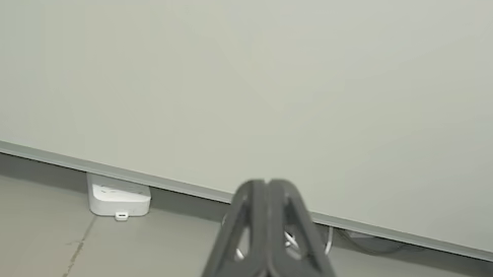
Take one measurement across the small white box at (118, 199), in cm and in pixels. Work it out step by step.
Actual size ~ 9.5 cm
Edge pixels: (89, 193), (150, 206)
Size in the image = sqrt((150 - 89)**2 + (206 - 193)**2) = 62 px
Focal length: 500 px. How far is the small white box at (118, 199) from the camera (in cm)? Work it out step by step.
Depth = focal length * actual size / size in the image = 500 * 9.5 / 62 = 76.6 cm
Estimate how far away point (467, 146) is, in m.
0.762
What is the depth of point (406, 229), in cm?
85.3
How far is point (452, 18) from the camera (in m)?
0.652
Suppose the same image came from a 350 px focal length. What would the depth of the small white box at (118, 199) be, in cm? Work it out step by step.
Depth = focal length * actual size / size in the image = 350 * 9.5 / 62 = 53.6 cm
